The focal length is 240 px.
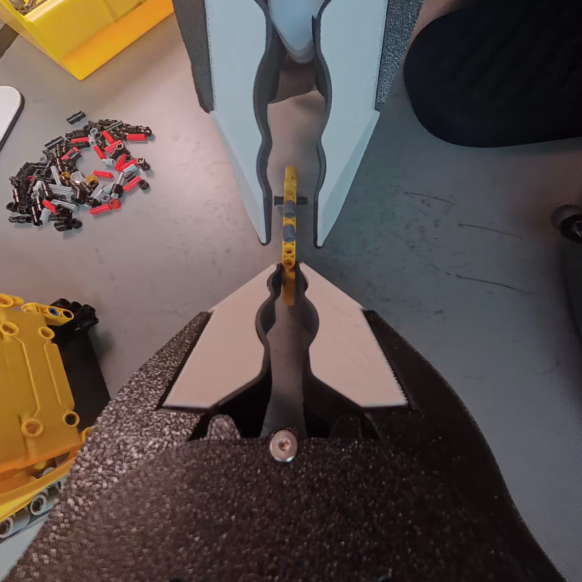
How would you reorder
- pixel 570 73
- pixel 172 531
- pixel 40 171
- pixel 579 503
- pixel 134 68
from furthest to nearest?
pixel 134 68, pixel 40 171, pixel 570 73, pixel 579 503, pixel 172 531

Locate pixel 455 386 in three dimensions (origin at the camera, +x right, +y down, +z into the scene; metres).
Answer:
(0.091, 0.053, 0.136)

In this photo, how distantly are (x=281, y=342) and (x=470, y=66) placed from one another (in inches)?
9.29

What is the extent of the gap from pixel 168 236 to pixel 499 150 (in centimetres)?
25.0

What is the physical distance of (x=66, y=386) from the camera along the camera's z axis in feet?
0.401

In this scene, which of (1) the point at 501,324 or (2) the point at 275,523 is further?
(1) the point at 501,324

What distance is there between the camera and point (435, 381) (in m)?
0.070

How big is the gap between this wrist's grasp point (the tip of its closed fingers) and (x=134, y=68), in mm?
275

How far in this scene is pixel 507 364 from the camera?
137 millimetres

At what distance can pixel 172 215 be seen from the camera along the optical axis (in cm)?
18.9

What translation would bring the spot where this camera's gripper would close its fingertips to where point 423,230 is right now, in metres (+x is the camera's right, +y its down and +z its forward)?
(0.089, -0.026, 0.012)

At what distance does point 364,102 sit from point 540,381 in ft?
0.551

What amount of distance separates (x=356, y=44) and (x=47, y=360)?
198 millimetres

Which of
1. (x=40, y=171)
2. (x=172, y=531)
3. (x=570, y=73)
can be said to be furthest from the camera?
(x=40, y=171)

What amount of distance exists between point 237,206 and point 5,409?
0.158 m

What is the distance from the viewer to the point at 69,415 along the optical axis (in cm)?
11.7

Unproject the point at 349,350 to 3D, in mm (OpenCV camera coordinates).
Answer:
(19, 19, 80)

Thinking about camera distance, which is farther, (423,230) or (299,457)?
(423,230)

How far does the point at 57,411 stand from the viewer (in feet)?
0.367

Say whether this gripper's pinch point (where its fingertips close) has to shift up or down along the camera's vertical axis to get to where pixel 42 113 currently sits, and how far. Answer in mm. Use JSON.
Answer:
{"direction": "up", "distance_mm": 157}

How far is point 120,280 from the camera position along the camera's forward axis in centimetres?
17.6

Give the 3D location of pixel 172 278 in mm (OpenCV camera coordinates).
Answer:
(-84, -9, 173)

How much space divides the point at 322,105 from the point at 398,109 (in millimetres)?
62

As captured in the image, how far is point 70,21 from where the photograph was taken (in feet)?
0.663

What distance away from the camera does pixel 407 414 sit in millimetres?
62

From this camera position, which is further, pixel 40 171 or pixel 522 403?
pixel 40 171

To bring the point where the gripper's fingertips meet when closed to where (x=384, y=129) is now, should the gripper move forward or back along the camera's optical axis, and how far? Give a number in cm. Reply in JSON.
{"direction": "forward", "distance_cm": 3.9}
